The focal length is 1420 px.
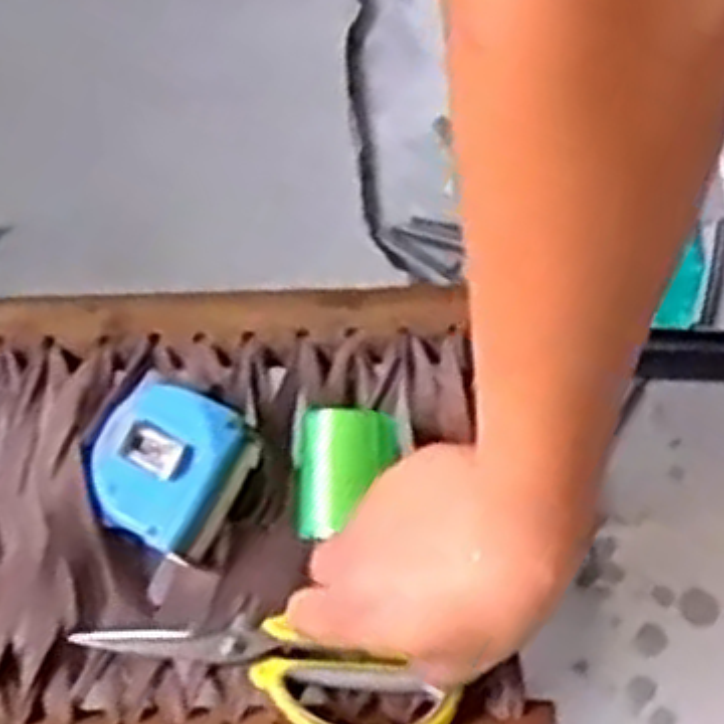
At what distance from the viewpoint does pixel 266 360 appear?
666 mm

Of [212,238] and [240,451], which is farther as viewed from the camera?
[212,238]

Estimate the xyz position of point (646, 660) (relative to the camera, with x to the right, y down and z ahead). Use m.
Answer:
(0.175, 0.184, 0.851)

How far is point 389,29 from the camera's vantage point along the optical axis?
1.083 meters

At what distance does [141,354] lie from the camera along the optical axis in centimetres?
67.1

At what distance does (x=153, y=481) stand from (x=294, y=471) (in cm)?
6.2

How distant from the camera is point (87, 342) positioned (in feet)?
2.209

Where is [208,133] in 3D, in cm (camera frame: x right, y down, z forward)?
(-13.7, -20.4, 131.3)

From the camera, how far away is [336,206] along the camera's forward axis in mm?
1390

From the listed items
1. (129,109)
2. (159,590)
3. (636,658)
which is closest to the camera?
(159,590)

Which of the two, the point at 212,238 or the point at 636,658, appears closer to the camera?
the point at 636,658

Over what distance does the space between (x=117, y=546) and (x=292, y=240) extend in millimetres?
758

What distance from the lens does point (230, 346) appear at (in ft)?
2.212

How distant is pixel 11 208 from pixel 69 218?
2.24 inches

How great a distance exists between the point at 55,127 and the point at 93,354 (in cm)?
58.0

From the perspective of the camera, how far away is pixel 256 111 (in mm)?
1343

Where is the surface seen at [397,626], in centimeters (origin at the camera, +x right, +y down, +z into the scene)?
(1.3, 9.9, 52.2)

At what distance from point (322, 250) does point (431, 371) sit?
733 mm

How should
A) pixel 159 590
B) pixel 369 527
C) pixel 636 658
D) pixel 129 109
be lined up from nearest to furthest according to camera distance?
pixel 369 527 → pixel 159 590 → pixel 636 658 → pixel 129 109

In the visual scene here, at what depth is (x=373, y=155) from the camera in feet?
3.412

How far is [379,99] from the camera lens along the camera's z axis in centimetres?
106.0

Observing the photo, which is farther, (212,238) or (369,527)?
(212,238)

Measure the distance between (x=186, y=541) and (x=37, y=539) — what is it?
0.233 feet
